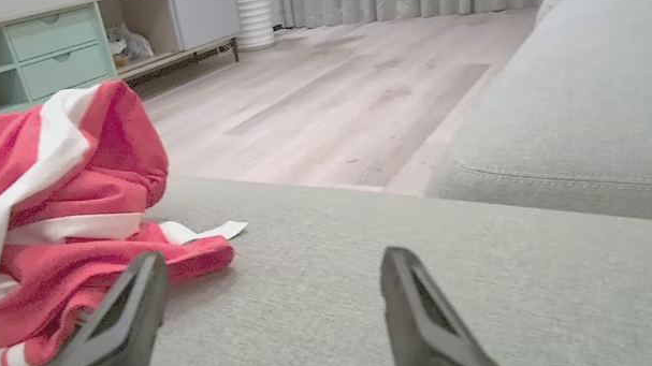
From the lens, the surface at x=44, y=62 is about 206 cm away.
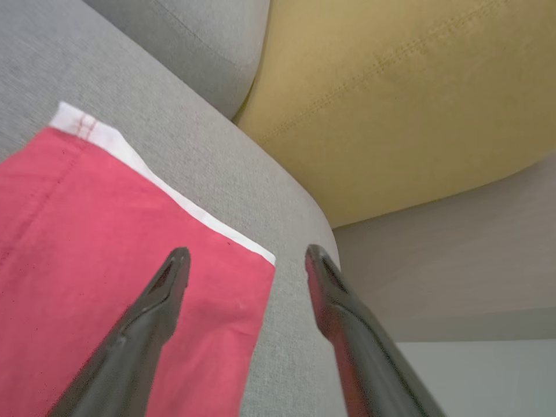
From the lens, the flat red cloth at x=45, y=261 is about 13 cm away.
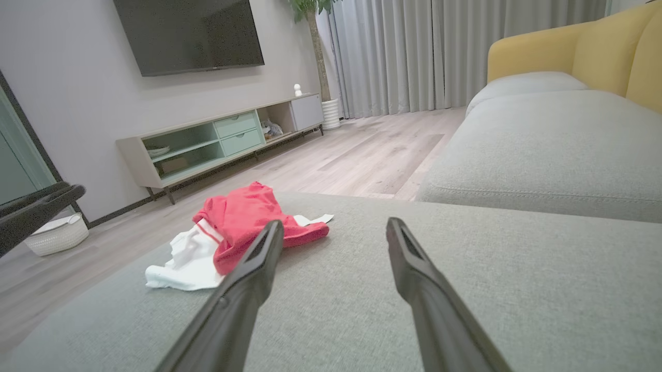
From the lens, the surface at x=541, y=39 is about 198 cm away.
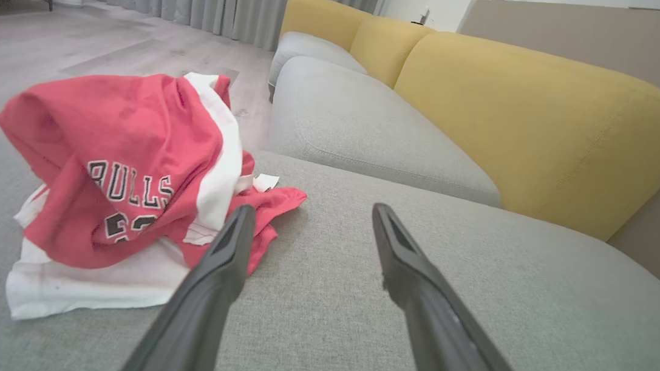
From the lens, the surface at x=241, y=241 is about 9 cm away.
